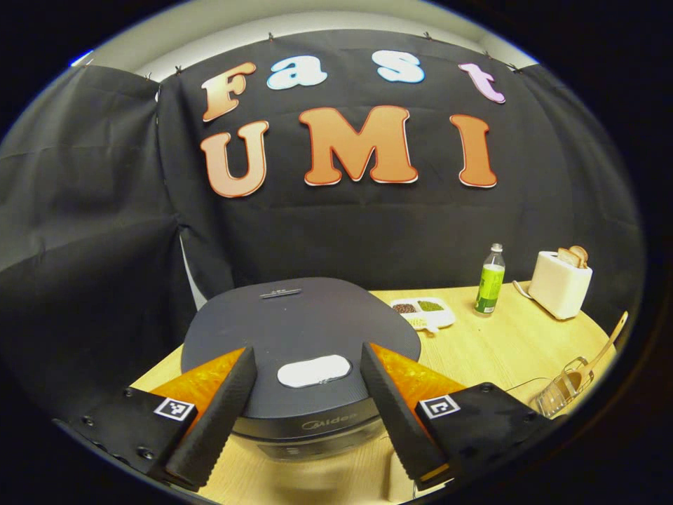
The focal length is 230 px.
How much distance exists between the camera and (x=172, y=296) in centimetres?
78.1

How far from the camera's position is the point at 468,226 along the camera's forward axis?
2.146 ft

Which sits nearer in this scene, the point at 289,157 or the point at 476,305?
the point at 476,305

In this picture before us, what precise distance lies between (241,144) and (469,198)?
2.705 feet

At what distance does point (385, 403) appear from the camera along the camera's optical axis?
0.297ft

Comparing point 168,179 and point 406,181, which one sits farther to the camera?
point 168,179

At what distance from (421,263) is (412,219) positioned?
0.540 ft

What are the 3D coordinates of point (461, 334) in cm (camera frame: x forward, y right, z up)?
(43.0, 29.7, -20.8)

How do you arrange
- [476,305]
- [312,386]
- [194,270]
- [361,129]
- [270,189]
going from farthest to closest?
[194,270]
[270,189]
[361,129]
[476,305]
[312,386]

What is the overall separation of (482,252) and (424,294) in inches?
10.83

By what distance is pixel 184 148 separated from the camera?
734 mm

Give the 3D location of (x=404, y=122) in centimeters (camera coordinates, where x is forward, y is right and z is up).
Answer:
(58.2, 23.3, 46.6)

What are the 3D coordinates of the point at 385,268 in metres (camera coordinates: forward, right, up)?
(0.731, 0.163, -0.061)

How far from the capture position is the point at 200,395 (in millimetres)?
72

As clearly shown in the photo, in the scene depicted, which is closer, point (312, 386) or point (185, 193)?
point (312, 386)

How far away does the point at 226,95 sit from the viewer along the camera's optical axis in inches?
24.43

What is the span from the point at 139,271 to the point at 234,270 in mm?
433

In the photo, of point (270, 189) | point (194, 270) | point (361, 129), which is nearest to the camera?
point (361, 129)

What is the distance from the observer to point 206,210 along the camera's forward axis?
0.855 meters

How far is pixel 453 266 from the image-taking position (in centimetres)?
69.9

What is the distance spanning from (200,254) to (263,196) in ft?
1.577

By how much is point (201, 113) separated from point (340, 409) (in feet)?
3.696

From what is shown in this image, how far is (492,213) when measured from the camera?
620 millimetres
